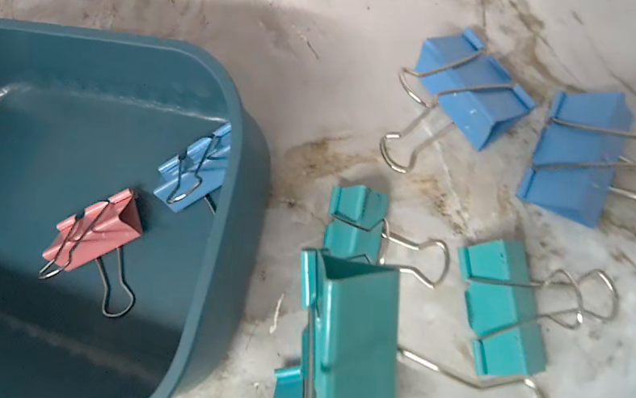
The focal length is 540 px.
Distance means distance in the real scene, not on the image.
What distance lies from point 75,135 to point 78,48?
0.223ft

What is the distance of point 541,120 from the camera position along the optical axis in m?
0.26

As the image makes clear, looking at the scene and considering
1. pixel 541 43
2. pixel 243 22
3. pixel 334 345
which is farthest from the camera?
pixel 243 22

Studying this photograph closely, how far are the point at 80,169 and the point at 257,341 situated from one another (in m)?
0.15

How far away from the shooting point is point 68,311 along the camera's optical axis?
1.023 ft

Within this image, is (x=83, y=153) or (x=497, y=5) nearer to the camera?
(x=497, y=5)

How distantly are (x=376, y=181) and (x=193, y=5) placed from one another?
0.16 meters

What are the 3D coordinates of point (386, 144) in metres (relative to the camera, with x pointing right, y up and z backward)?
(0.035, 0.027, -0.276)

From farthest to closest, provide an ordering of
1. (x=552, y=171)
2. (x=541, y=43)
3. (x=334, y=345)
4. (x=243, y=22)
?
(x=243, y=22) > (x=541, y=43) > (x=552, y=171) > (x=334, y=345)

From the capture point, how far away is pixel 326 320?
0.379 ft

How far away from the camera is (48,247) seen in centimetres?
30.3

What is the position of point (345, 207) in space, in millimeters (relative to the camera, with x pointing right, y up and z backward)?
(13, -2, -264)

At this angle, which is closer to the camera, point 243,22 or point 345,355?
point 345,355

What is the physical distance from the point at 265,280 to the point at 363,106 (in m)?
0.10

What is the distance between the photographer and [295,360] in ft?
0.89

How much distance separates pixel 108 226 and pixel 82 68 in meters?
0.09

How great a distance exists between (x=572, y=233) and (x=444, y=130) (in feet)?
0.23

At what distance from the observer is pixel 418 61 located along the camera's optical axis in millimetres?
263

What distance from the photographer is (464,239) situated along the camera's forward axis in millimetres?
257

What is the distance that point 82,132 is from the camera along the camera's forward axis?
0.33 meters

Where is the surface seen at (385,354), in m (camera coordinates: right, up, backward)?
(0.015, -0.032, -0.128)

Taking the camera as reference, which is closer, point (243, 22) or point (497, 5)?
point (497, 5)

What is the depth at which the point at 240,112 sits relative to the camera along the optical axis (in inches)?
8.99
